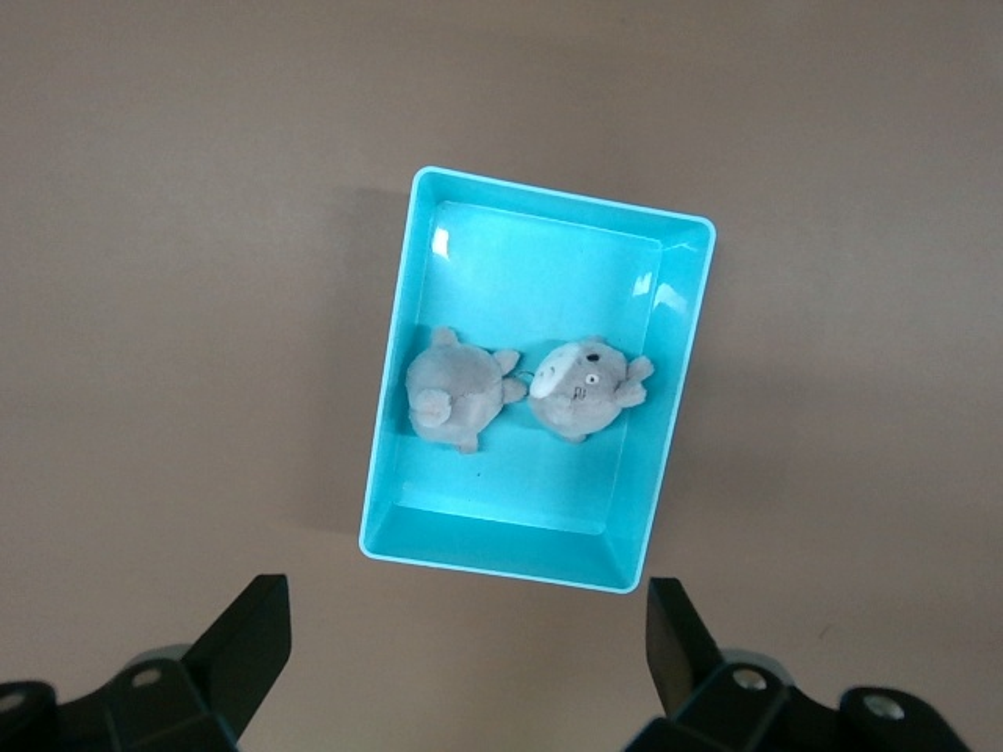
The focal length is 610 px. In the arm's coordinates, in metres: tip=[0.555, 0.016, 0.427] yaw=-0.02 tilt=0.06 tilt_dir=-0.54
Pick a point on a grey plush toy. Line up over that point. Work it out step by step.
Grey plush toy: pixel (583, 384)
Spot straight below the gripper: (473, 405)
Offset right in the image ~ 0.096 m
Offset up in the image ~ 0.016 m
Image right, in the arm's axes = (cos(yaw), sin(yaw)) = (cos(-0.02), sin(-0.02)) = (1.000, -0.020)
Image up, in the arm's axes = (-sin(yaw), cos(yaw)) = (0.020, 1.000)
Move = offset right * image right + offset up * image up = 0.096 * (1.000, -0.020) + 0.016 * (0.020, 1.000) = (0.096, 0.014) m
Target = tip + move = (0.555, 0.016) + (0.096, 0.014) = (0.651, 0.030) m
Distance to move = sqrt(0.096**2 + 0.014**2) = 0.097 m
Lined up already (within 0.02 m)? 0.097 >= 0.02, so no
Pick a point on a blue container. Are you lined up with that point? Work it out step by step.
Blue container: pixel (524, 267)
Spot straight below the gripper: (473, 405)
Offset right in the image ~ 0.051 m
Offset up in the image ~ 0.122 m
Image right, in the arm's axes = (cos(yaw), sin(yaw)) = (cos(-0.02), sin(-0.02)) = (1.000, -0.020)
Image up, in the arm's axes = (-sin(yaw), cos(yaw)) = (0.020, 1.000)
Move = offset right * image right + offset up * image up = 0.051 * (1.000, -0.020) + 0.122 * (0.020, 1.000) = (0.053, 0.121) m
Target = tip + move = (0.555, 0.016) + (0.053, 0.121) = (0.608, 0.137) m
Distance to move = sqrt(0.053**2 + 0.121**2) = 0.132 m
Lined up (within 0.02 m)? 0.132 >= 0.02, so no
